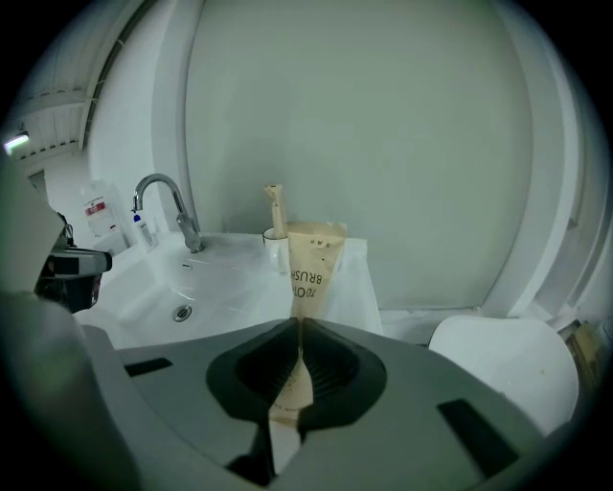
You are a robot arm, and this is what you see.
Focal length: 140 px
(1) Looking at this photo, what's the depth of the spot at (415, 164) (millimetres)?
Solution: about 334 mm
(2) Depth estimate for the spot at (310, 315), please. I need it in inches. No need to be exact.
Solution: about 4 in
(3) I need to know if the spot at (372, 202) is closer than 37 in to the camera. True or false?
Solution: true
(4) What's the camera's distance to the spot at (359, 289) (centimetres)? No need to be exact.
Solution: about 26 cm
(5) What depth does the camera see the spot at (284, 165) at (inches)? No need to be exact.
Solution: about 17 in
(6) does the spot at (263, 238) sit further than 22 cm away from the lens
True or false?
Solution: true
